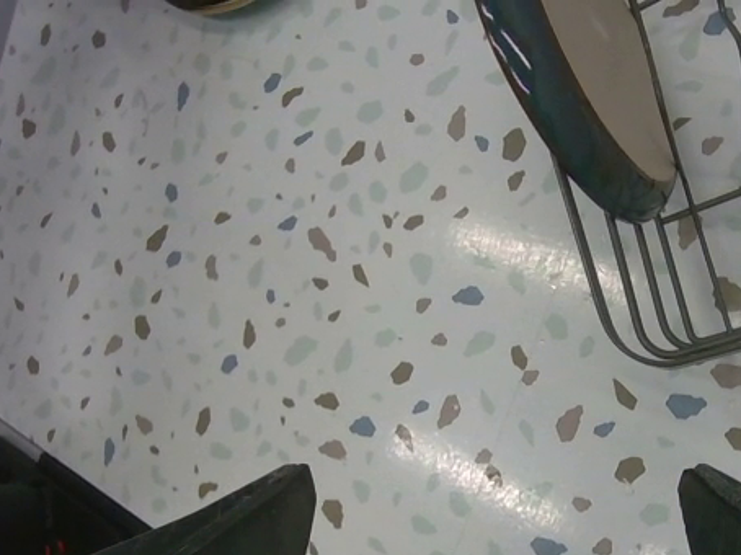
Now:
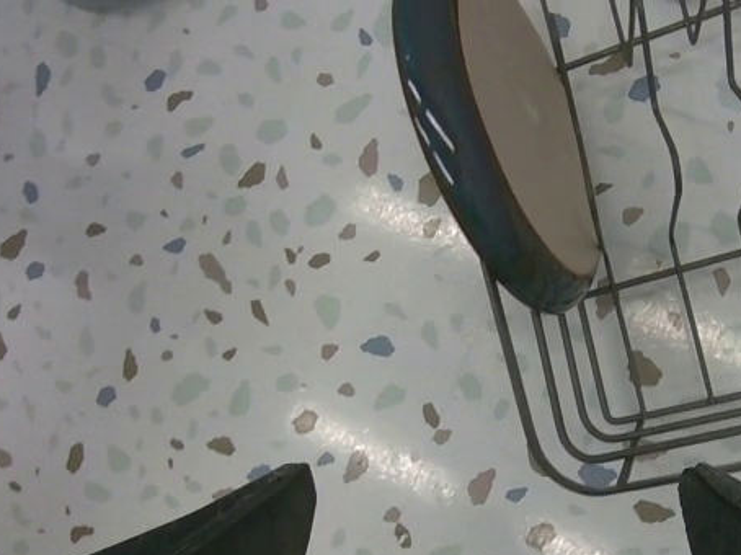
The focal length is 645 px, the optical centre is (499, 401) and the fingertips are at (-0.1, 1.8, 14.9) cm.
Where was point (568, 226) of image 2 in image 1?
[644, 140]
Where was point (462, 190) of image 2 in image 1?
[537, 96]
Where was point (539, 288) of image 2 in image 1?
[615, 192]
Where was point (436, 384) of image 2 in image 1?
[524, 327]
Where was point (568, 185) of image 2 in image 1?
[640, 95]
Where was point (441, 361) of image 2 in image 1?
[528, 305]
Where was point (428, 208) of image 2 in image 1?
[512, 162]
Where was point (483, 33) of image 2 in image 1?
out of view
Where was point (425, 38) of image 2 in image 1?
out of view
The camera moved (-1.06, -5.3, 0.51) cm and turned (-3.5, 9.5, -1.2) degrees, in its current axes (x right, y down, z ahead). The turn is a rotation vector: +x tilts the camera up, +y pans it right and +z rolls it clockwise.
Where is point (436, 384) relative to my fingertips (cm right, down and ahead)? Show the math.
In image 1: (524, 327)
Lens distortion: small
Without the rotation = (524, 327) rotated by (3.5, -9.5, 1.2) degrees = (418, 285)
Parallax in y = 285 - 384 = -99 px
Pixels from centre = 285 - 401 = -116 px
Depth = (focal length * move down - pixels from centre * move ahead) / parallax = (645 * (-5.3) - (-116) * 0.51) / (-99) = (-3418.5 - (-59.16)) / (-99) = -3359.34 / (-99) = 33.9 cm
Right of the camera = (x - centre x) * depth / focal length = (436 - 499) * 33.9 / 645 = -3.3 cm
Down from the camera = (y - centre y) * depth / focal length = (384 - 401) * 33.9 / 645 = -0.9 cm
Offset = (right, down, depth) - fingertips = (-3.3, -0.9, 33.9) - (-0.1, 1.8, 14.9) = (-3.2, -2.7, 19.0) cm
Between the fingers? no
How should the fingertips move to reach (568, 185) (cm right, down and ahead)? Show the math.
In image 1: (640, 95)
Lens distortion: small
Without the rotation = (640, 95) rotated by (3.5, -9.5, 1.2) degrees = (540, 55)
Parallax in y = 55 - 185 = -130 px
Pixels from centre = 55 - 401 = -346 px
Depth = (focal length * move down - pixels from centre * move ahead) / parallax = (645 * (-5.3) - (-346) * 0.51) / (-130) = (-3418.5 - (-176.46)) / (-130) = -3242.04 / (-130) = 24.9 cm
Right of the camera = (x - centre x) * depth / focal length = (568 - 499) * 24.9 / 645 = 2.7 cm
Down from the camera = (y - centre y) * depth / focal length = (185 - 401) * 24.9 / 645 = -8.3 cm
Offset = (right, down, depth) - fingertips = (2.7, -8.3, 24.9) - (-0.1, 1.8, 14.9) = (2.8, -10.1, 10.0) cm
Between the fingers? no
